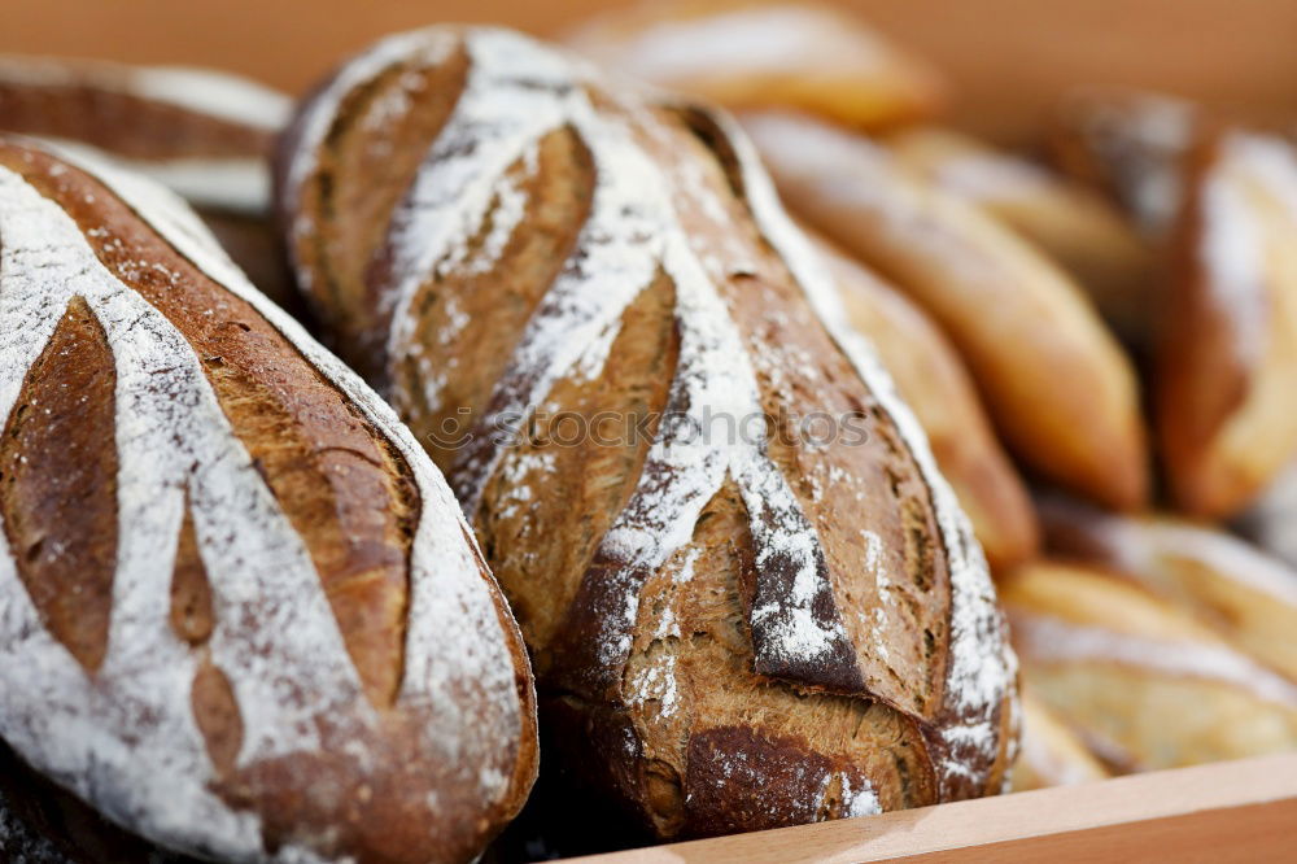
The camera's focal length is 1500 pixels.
[request] Tell me how far into the scene the flour-dusted roll at pixel 653,436 sits, measured from the camera.
[A] 22.8 centimetres
[B] 38.1 centimetres
[reply] [B] 38.1 centimetres
